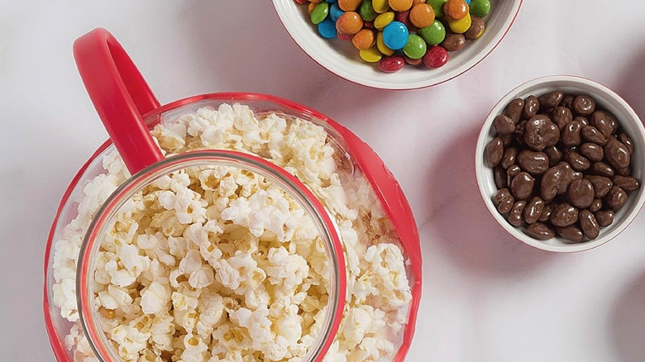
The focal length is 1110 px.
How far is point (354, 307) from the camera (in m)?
0.57
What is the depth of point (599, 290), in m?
0.70
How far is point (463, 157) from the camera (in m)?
0.70
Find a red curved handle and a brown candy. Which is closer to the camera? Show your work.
Red curved handle: at (118, 96), depth ≈ 52.3 cm
Brown candy: at (556, 181), depth ≈ 66.0 cm
Compare the depths: 52.3 < 66.0
Closer to the camera: red curved handle
